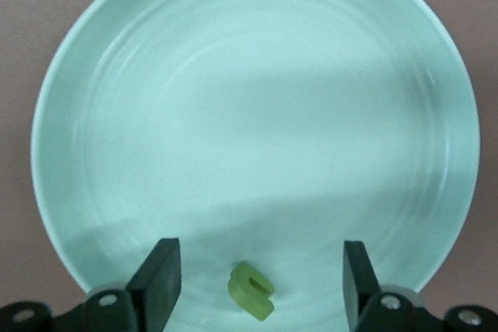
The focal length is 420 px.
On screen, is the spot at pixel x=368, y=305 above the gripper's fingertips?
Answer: No.
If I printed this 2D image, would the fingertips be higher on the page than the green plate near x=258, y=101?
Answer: No.
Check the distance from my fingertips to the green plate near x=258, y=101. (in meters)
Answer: I'd put it at 0.074 meters.
